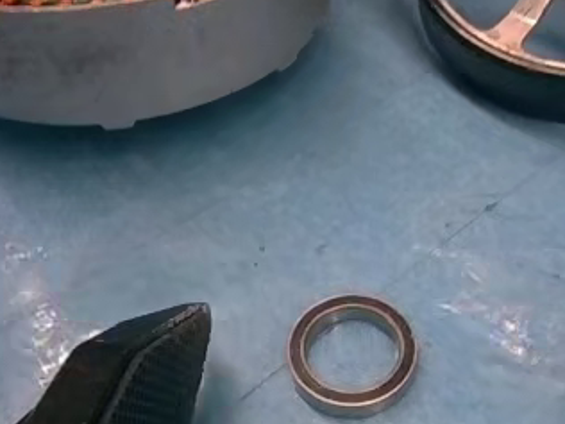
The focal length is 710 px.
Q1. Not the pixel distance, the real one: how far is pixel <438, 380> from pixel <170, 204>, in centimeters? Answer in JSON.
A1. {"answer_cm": 6.1}

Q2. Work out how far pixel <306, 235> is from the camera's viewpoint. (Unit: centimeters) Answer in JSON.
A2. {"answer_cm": 13.0}

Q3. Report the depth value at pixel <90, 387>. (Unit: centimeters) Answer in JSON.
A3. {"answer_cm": 7.4}

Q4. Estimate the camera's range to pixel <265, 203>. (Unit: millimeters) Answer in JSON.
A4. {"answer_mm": 136}

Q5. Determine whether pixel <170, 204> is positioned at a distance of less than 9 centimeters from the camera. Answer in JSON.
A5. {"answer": false}

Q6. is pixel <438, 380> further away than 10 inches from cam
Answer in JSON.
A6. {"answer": false}

